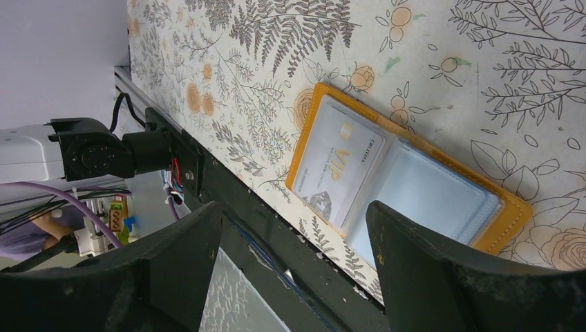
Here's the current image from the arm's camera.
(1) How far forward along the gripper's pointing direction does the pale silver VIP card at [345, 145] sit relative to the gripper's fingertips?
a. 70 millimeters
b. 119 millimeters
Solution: a.
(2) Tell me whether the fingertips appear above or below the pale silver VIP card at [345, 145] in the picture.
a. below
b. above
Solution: a.
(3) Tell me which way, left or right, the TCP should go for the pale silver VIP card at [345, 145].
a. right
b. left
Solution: a.
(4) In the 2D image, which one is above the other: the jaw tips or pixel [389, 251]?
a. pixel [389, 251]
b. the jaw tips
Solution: b.
